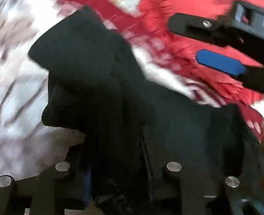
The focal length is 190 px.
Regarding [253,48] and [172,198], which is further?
[253,48]

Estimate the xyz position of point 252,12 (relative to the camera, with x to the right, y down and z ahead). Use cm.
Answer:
(7.1, -5.1, 8.6)

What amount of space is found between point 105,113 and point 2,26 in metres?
0.225

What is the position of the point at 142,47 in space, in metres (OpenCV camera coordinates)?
(0.018, -0.097, 0.302)

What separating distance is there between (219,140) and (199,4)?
262 millimetres

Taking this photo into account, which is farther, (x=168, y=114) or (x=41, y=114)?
(x=168, y=114)

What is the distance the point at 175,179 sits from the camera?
0.077m

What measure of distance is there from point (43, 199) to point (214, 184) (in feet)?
0.225

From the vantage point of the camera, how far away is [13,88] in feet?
0.573

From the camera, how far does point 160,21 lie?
36.3 centimetres

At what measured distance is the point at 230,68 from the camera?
0.186 meters

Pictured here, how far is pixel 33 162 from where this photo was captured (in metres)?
0.151

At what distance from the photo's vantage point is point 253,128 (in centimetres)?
33.4

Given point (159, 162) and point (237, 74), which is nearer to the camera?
point (159, 162)

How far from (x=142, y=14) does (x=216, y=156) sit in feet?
1.050

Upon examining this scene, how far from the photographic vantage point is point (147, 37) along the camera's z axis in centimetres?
33.1

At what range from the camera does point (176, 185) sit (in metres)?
0.075
